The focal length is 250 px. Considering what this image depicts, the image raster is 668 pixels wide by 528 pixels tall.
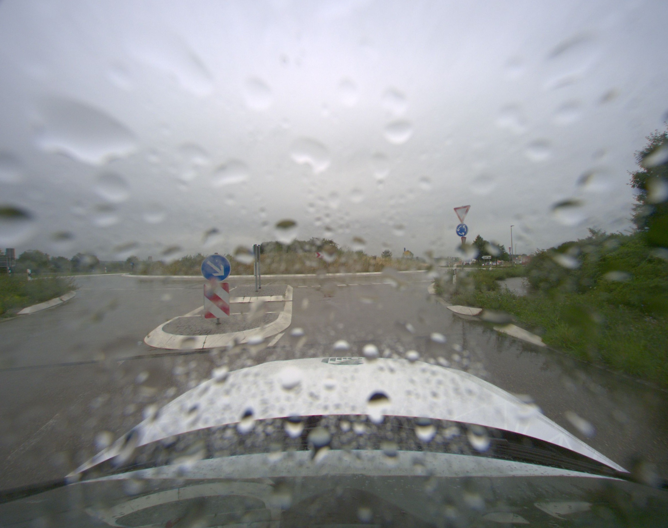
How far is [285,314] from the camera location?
6.56 m

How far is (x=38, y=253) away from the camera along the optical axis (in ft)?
153

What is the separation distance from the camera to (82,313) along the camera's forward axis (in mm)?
7862

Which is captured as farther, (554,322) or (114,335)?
(114,335)

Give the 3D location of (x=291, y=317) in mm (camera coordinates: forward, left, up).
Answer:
(6686, 1267, -1460)

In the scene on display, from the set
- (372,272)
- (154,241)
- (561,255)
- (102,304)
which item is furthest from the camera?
(372,272)

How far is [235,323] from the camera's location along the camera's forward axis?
5452 millimetres

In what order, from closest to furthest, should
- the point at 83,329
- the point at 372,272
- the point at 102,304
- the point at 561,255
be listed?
the point at 83,329 < the point at 102,304 < the point at 561,255 < the point at 372,272

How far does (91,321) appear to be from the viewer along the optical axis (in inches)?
271

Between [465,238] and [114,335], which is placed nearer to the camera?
[114,335]

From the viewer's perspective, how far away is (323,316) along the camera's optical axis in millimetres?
6833

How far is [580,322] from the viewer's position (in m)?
4.66

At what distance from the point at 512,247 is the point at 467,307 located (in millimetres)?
41834

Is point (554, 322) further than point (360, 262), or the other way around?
point (360, 262)

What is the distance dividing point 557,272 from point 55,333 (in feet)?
55.4

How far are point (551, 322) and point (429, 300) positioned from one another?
457 cm

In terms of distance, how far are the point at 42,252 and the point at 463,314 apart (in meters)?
72.2

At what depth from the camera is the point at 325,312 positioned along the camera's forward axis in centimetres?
739

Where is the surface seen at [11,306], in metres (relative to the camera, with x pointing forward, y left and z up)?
(8.18, 10.69, -1.42)

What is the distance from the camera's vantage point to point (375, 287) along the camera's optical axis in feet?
42.1

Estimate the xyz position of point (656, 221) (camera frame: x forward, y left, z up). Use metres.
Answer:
(8.51, -10.82, 1.38)

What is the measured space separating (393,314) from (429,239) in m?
6.31

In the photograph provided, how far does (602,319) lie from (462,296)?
3081mm
